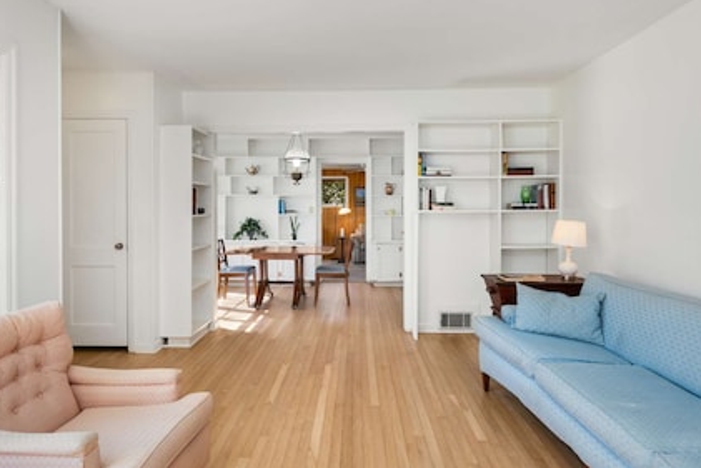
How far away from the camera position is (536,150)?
4.99 metres

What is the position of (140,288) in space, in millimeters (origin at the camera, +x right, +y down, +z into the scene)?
(-1974, 511, 4787)

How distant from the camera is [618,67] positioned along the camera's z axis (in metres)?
3.96

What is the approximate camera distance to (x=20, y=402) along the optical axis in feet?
6.79

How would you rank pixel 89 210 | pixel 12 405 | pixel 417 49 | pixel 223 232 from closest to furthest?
pixel 12 405
pixel 417 49
pixel 89 210
pixel 223 232

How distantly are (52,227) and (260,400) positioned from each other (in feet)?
5.78

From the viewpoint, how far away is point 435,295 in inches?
216

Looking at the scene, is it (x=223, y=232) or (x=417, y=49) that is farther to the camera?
(x=223, y=232)

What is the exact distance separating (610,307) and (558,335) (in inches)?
14.4

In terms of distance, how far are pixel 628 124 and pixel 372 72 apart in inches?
84.5

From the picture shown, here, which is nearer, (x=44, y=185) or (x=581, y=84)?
(x=44, y=185)

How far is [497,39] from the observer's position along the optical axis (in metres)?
3.74

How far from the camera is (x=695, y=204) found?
311cm

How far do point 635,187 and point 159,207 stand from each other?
4.06 metres

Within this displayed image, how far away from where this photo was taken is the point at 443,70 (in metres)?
4.62

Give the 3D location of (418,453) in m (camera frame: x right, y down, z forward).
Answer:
(0.37, 1.19, 2.86)

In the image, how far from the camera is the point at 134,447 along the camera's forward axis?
1943 millimetres

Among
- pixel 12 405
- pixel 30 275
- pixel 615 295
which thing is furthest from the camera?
pixel 615 295

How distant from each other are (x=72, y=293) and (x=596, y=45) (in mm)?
5002

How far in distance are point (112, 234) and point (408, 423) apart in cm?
322

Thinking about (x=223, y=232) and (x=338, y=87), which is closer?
(x=338, y=87)

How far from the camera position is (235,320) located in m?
6.13

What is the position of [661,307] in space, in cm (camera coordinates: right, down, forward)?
(171, 40, 289)
